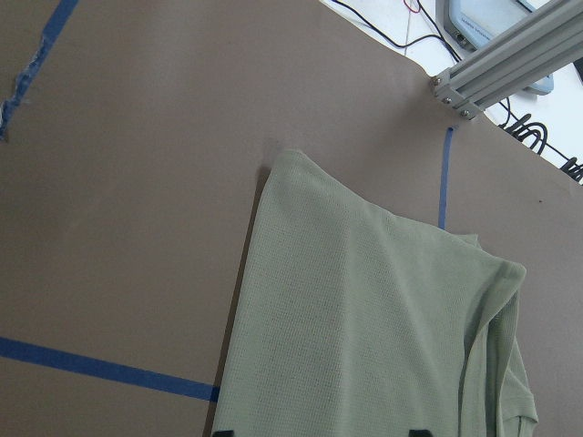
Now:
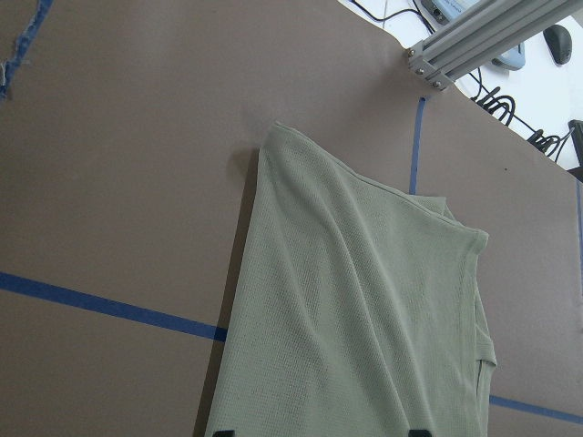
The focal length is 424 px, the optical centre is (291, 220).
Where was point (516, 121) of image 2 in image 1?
[548, 149]
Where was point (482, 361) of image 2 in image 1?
[522, 418]
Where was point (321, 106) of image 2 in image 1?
[341, 139]
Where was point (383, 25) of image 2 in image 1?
[404, 51]
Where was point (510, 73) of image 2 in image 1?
[538, 98]
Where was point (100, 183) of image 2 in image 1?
[101, 230]
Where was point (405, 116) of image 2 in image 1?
[432, 148]
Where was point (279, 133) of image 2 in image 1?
[297, 170]
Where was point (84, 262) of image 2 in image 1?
[80, 319]
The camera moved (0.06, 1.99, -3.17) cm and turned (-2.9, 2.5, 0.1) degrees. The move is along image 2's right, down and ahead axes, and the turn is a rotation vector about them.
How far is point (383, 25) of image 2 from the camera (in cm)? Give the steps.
In image 1: (404, 51)
Lens distortion: small
With the camera's turn undone = (404, 51) rotated by (2.9, -2.5, -0.1) degrees = (386, 27)
Parallax in x = 386 - 383 = 3 px, too small to triangulate
Depth ≈ 71.7 cm
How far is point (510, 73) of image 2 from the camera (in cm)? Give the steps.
In image 1: (538, 98)
Lens distortion: small
With the camera's turn undone = (538, 98) rotated by (2.9, -2.5, -0.1) degrees = (517, 77)
Parallax in x = 517 - 510 = 7 px, too small to triangulate
Depth ≈ 91.7 cm
